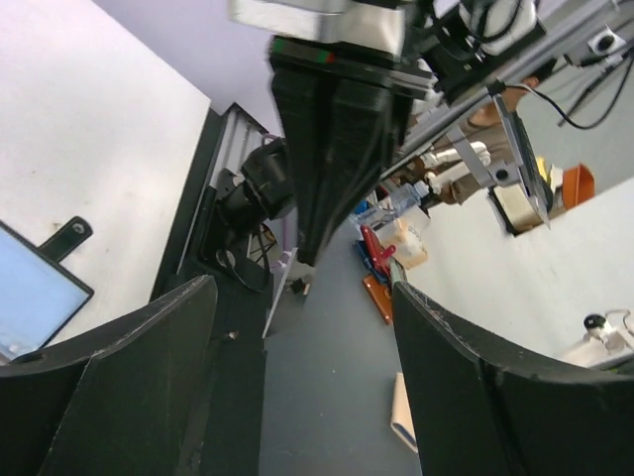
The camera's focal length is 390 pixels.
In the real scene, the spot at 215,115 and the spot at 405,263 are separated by 583 millimeters, point to point.
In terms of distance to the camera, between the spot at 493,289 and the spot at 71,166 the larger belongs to the spot at 493,289.
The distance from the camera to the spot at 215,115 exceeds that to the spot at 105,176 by 268 millimeters.
